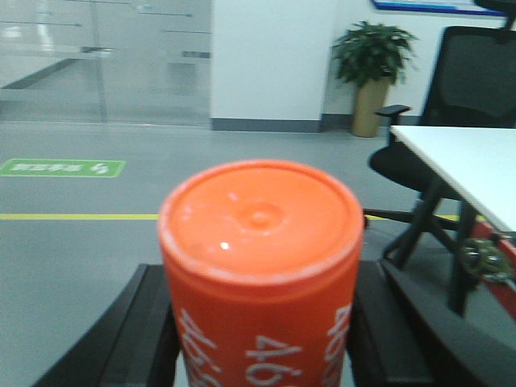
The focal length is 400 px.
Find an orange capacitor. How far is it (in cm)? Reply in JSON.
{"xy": [262, 275], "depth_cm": 7.3}
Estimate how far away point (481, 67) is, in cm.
189.1
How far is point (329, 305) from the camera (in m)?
0.080
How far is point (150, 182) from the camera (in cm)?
247.5
